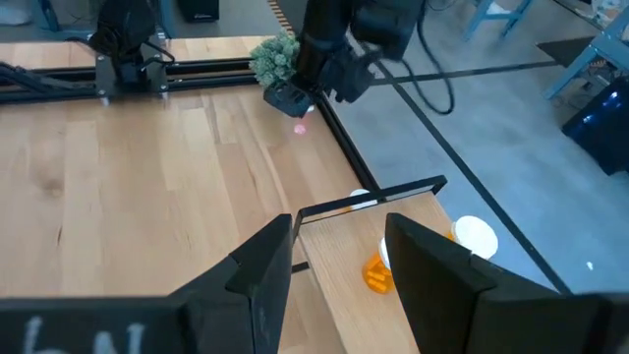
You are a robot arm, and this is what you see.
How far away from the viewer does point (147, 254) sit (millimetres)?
It's 448 mm away.
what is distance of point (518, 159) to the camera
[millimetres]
Its depth is about 2021 mm.
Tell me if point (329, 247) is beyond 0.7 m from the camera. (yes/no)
no
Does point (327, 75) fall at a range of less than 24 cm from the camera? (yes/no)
no
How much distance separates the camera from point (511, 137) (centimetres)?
Estimated at 216.8 cm.
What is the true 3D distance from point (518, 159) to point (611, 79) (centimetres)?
About 118.8 cm apart.
